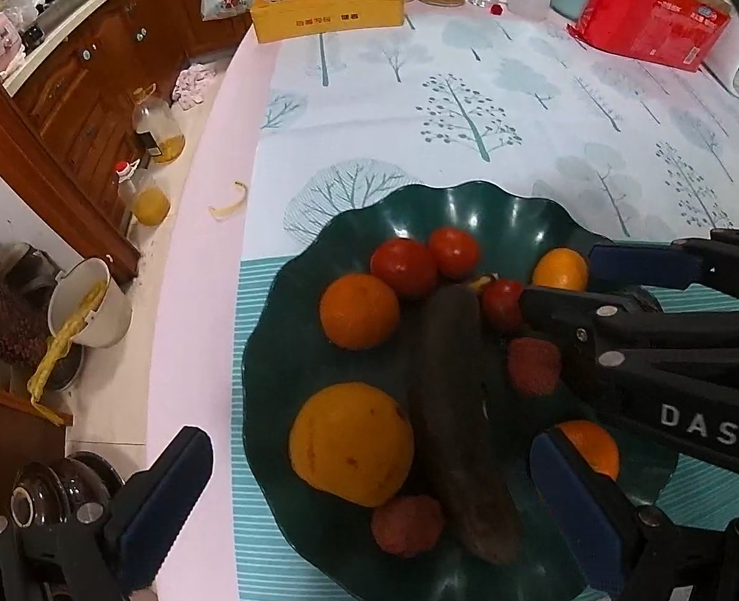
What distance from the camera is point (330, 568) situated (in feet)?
0.462

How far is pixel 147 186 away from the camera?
3.722ft

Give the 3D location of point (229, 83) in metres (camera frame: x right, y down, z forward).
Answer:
(-0.147, -0.232, 0.345)

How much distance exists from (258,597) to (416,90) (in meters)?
0.396

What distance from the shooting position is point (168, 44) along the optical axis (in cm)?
136.7

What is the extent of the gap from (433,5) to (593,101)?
0.890 feet

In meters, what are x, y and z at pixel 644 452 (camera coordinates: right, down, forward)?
(0.150, 0.080, 0.158)

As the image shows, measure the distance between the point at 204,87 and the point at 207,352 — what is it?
1.818m

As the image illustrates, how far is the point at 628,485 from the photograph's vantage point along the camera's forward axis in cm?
15.3

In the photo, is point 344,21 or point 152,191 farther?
point 152,191

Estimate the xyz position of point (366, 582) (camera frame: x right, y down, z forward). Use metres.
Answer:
(-0.001, 0.124, 0.138)

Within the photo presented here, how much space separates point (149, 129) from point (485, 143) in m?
1.421

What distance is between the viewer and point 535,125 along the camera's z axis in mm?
292

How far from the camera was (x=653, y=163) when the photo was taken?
0.276m

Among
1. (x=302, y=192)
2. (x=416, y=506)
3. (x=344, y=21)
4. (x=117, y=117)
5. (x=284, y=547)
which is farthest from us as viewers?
(x=117, y=117)

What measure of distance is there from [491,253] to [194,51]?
212.1cm

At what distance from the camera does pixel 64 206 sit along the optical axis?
770mm

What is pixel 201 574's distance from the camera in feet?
0.519

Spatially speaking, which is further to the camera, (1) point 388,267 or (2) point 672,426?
(1) point 388,267

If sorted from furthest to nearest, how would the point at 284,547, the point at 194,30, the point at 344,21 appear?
the point at 194,30, the point at 344,21, the point at 284,547

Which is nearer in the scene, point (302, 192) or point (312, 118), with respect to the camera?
point (302, 192)

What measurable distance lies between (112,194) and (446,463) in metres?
1.336

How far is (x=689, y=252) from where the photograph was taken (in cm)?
12.0
